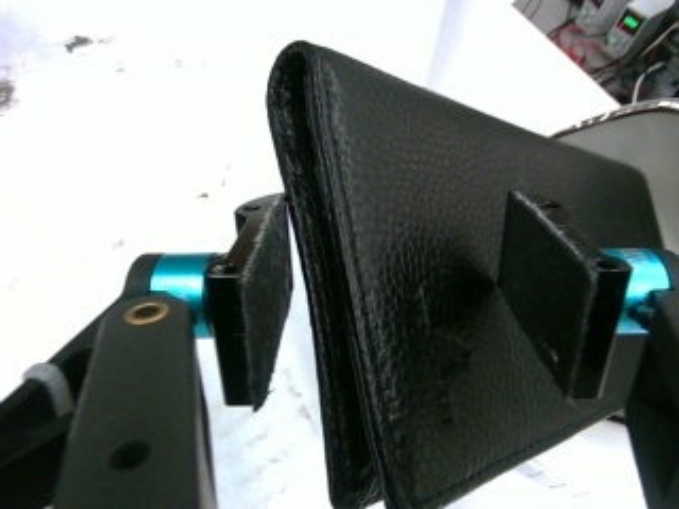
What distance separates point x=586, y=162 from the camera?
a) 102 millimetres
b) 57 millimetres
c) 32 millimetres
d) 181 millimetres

d) 181 millimetres

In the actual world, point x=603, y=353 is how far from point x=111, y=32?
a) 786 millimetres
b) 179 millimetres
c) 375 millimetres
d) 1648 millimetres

c) 375 millimetres

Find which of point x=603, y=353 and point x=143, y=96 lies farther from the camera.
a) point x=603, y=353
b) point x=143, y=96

b) point x=143, y=96

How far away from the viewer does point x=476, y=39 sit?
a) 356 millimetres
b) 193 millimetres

a) 356 millimetres

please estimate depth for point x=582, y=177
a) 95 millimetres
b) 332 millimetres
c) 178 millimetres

c) 178 millimetres

